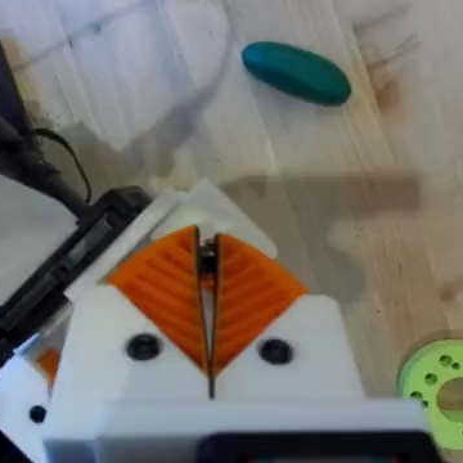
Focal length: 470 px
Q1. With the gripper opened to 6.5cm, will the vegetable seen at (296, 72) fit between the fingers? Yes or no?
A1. yes

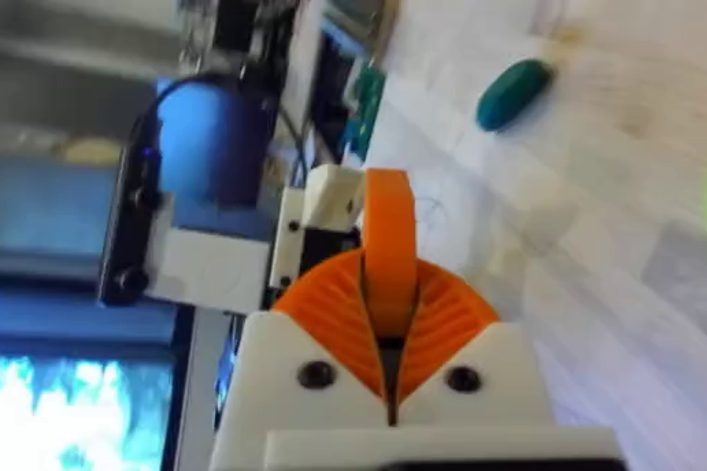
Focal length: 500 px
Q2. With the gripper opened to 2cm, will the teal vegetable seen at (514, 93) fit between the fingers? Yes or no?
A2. no

